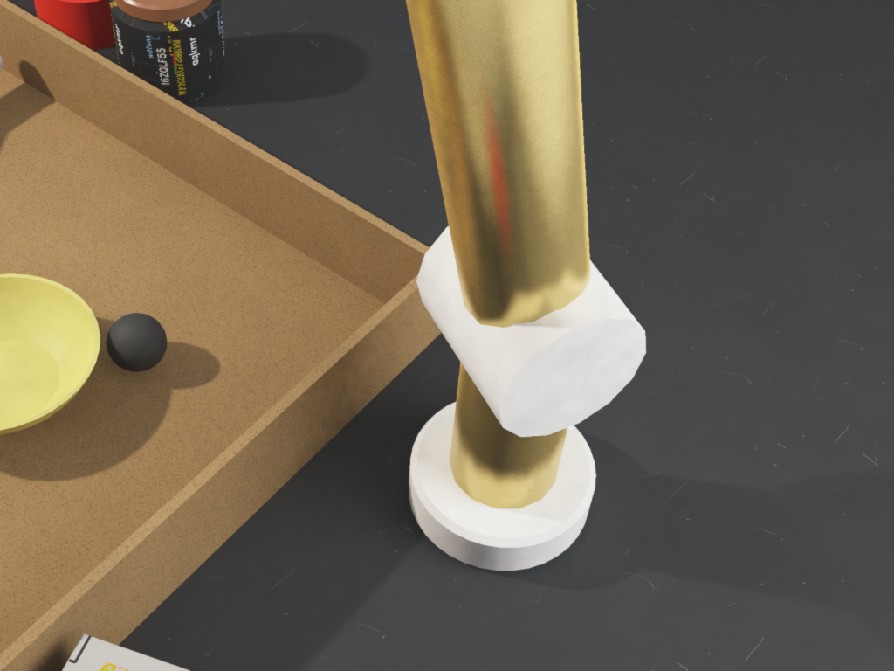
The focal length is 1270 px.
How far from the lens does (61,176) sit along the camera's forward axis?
98.4 cm

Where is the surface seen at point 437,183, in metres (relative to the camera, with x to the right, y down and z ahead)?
(-0.007, -0.121, 1.011)

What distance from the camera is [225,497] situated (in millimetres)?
756

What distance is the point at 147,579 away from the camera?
0.73 meters

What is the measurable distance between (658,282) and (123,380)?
0.40 m

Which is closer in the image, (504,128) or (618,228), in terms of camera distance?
(504,128)

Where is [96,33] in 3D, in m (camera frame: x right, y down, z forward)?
(-0.298, -0.257, 1.081)

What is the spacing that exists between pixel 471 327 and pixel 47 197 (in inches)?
17.86

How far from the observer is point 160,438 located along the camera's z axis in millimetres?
830

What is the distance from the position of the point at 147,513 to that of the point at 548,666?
0.866ft

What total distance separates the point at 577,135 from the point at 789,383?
1.328ft

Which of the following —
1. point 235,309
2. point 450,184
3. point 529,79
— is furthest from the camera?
point 235,309

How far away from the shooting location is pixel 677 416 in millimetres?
873

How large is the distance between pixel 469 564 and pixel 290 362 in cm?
19.6

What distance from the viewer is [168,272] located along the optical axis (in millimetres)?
926

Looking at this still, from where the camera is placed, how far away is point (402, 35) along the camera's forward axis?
1.13 m

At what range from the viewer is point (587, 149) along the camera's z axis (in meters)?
1.05

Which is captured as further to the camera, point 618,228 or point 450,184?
point 618,228

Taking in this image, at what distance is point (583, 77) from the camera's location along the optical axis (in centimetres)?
111.1

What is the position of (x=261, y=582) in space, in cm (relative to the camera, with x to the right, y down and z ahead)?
(-11.2, 14.9, 77.0)

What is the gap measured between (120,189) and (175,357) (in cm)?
17.7

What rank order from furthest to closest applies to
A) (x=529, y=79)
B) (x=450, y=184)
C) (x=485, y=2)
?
(x=450, y=184)
(x=529, y=79)
(x=485, y=2)

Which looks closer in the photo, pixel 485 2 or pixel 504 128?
pixel 485 2
